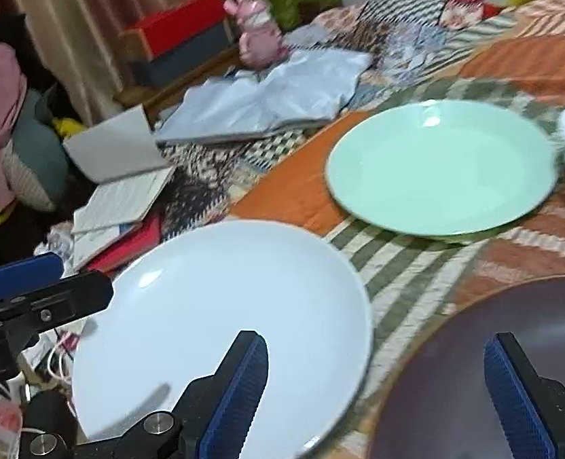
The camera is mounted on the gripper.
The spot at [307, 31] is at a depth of 1069 millimetres.
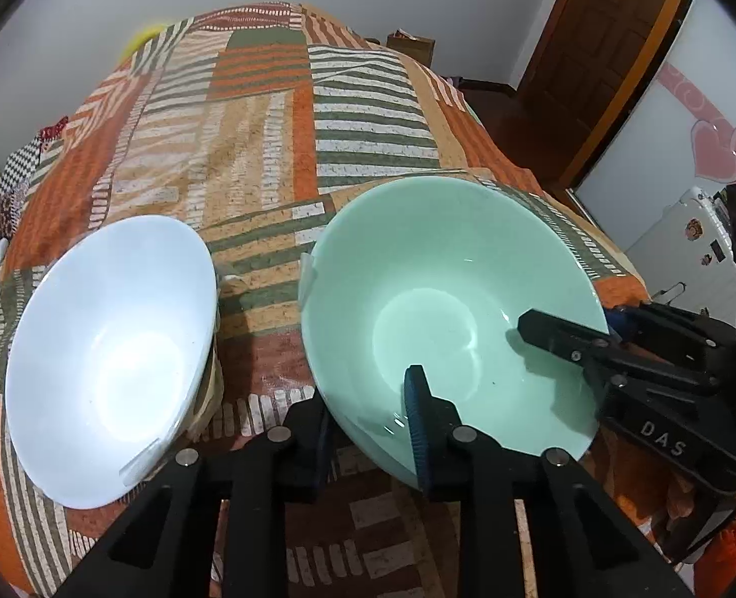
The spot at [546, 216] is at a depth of 211 millimetres.
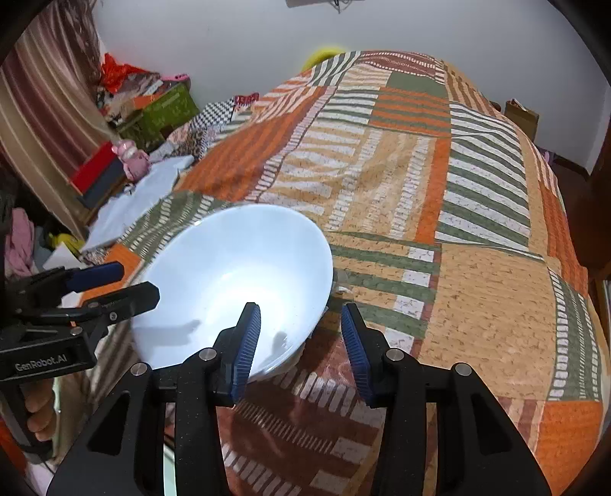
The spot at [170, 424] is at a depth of 119 millimetres.
